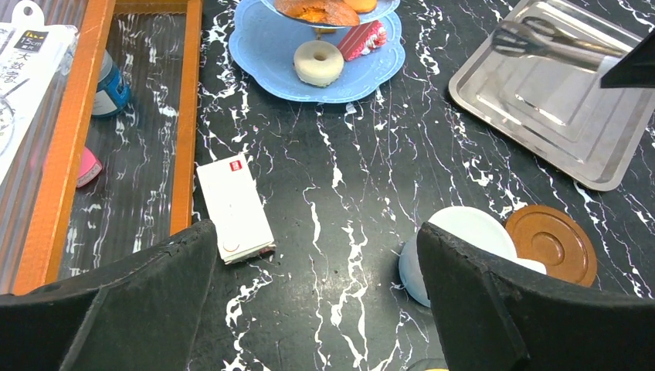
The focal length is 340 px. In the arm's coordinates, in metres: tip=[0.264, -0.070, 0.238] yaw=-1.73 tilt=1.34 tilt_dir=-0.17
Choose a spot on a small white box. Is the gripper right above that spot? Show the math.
Small white box: pixel (237, 216)
Where the gripper would land: (301, 301)
Offset right in the image ≈ -0.069 m
Offset up in the image ≈ 0.079 m
Image right, in the arm's axes = (cos(yaw), sin(yaw)) = (cos(-1.73), sin(-1.73)) = (-0.159, -0.987)
Image up, in the arm's axes = (-sin(yaw), cos(yaw)) = (0.987, -0.159)
Move = offset right · image right + offset up · image up = -0.069 · (-0.159, -0.987) + 0.079 · (0.987, -0.159) = (0.089, 0.056) m
Goal = tip + move = (0.264, -0.070) + (0.089, 0.056) = (0.353, -0.014) m
Length of the move = √(0.089² + 0.056²) = 0.105 m
Lined up (within 0.02 m)? 0.105 ≥ 0.02, so no
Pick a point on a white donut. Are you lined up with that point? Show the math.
White donut: pixel (317, 57)
Where the gripper would land: (301, 301)
Offset right in the image ≈ 0.011 m
Offset up in the image ≈ 0.319 m
Image right, in the arm's axes = (cos(yaw), sin(yaw)) = (cos(-1.73), sin(-1.73)) = (-0.159, -0.987)
Image up, in the arm's axes = (-sin(yaw), cos(yaw)) = (0.987, -0.159)
Move = offset right · image right + offset up · image up = 0.011 · (-0.159, -0.987) + 0.319 · (0.987, -0.159) = (0.313, -0.062) m
Goal = tip + move = (0.264, -0.070) + (0.313, -0.062) = (0.577, -0.132) m
Length of the move = √(0.313² + (-0.062)²) = 0.319 m
Lined up (within 0.02 m)? 0.319 ≥ 0.02, so no
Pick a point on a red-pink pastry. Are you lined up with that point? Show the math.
Red-pink pastry: pixel (364, 39)
Where the gripper would land: (301, 301)
Offset right in the image ≈ 0.080 m
Offset up in the image ≈ 0.358 m
Image right, in the arm's axes = (cos(yaw), sin(yaw)) = (cos(-1.73), sin(-1.73)) = (-0.159, -0.987)
Image up, in the arm's axes = (-sin(yaw), cos(yaw)) = (0.987, -0.159)
Move = offset right · image right + offset up · image up = 0.080 · (-0.159, -0.987) + 0.358 · (0.987, -0.159) = (0.341, -0.136) m
Goal = tip + move = (0.264, -0.070) + (0.341, -0.136) = (0.605, -0.206) m
Length of the move = √(0.341² + (-0.136)²) = 0.367 m
Lined up (within 0.02 m)? 0.367 ≥ 0.02, so no
